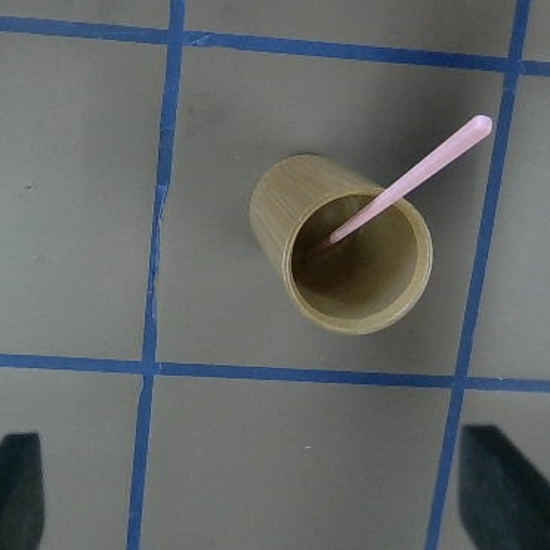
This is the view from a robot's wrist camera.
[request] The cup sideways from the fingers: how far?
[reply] right: 8.5cm
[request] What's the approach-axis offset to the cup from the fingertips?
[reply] approx. 25.9cm
